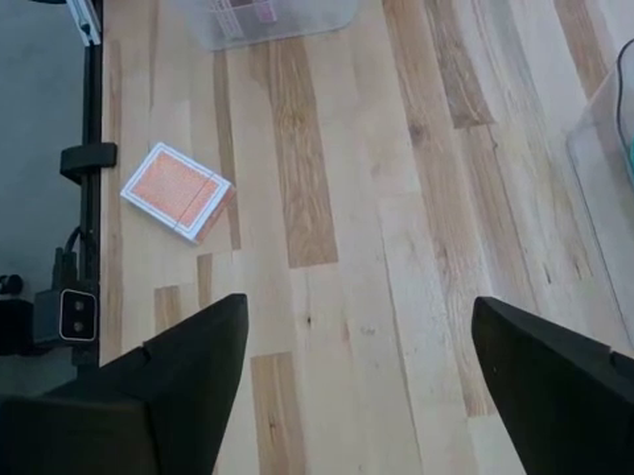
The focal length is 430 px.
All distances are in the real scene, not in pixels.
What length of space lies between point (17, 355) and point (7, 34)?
1.255 metres

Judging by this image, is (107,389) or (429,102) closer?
(107,389)

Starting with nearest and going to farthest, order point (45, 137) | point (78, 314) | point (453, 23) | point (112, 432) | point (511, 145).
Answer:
1. point (112, 432)
2. point (78, 314)
3. point (511, 145)
4. point (453, 23)
5. point (45, 137)

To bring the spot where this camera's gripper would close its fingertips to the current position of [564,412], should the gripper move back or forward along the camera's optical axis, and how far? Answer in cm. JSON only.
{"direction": "back", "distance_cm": 3.8}

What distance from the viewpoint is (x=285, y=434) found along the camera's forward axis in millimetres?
363

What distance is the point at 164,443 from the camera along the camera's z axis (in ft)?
0.209

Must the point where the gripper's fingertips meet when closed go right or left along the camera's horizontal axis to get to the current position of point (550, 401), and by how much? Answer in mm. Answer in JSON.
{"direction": "right", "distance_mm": 30}

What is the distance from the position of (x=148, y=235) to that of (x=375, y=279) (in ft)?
0.744

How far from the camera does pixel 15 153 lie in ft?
4.947

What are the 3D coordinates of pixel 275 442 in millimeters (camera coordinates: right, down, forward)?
(-35, 174, 362)

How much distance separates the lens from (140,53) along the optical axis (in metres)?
0.488

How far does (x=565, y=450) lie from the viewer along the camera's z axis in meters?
0.071

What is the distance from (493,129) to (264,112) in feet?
0.759

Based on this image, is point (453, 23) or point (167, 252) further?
point (453, 23)

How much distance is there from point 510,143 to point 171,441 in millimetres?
424

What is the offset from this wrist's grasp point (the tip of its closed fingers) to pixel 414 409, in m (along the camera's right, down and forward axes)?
(0.070, 0.126, 0.249)

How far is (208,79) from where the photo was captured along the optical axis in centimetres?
46.8

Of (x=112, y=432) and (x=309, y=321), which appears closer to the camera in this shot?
(x=112, y=432)

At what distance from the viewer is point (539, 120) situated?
0.416 meters

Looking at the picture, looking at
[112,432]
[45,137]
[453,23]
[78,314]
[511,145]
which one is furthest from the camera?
[45,137]

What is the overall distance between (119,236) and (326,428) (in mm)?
270

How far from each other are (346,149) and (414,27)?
0.161 metres

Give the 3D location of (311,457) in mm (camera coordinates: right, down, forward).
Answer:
(-5, 184, 356)

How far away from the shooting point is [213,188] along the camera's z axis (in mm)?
414

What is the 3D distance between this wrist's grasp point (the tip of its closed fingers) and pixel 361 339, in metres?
0.280

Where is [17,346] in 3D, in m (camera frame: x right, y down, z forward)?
(-0.811, 0.296, 1.161)

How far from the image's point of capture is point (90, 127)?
18.43 inches
